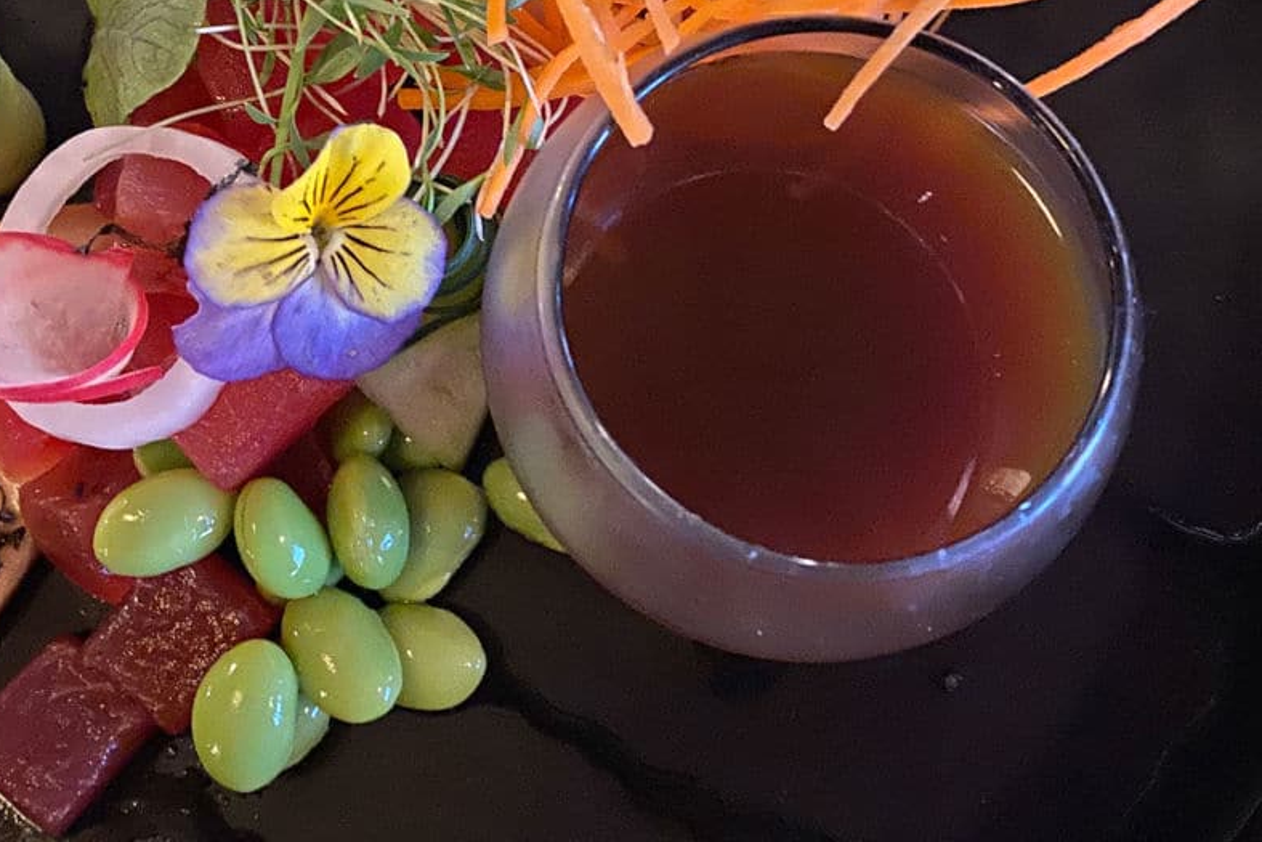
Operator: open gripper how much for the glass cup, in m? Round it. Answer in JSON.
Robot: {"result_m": 0.06}
